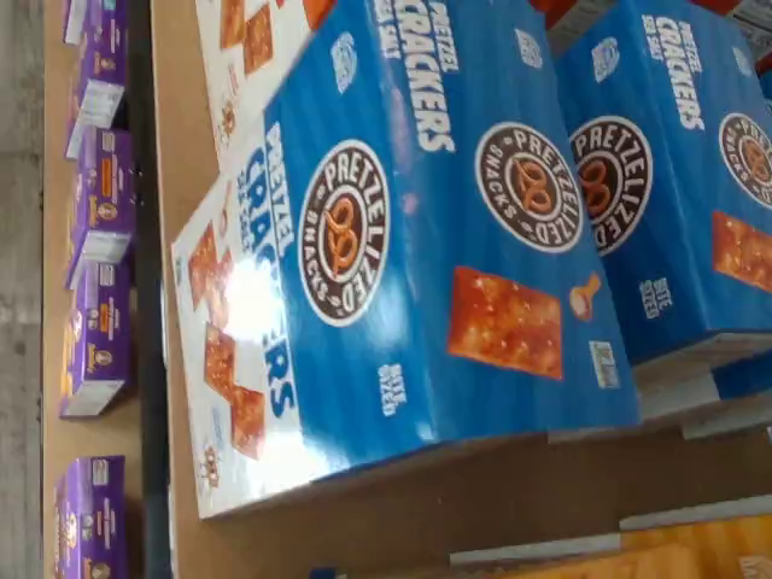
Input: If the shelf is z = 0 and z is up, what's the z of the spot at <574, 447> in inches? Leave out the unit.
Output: 0.0
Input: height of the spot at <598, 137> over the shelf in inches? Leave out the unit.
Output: 7.1
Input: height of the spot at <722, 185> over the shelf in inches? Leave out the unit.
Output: 8.3
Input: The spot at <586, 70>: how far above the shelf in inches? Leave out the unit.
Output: 7.1
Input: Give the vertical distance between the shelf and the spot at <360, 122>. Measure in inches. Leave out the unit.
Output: 7.8
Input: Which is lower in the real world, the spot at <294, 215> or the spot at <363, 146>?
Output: spot at <294, 215>
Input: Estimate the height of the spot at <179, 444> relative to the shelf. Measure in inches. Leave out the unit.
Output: 0.0
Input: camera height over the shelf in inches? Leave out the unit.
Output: 14.3
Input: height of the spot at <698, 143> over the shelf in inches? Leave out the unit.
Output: 8.3
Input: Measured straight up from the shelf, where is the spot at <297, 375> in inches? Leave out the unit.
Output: 5.4
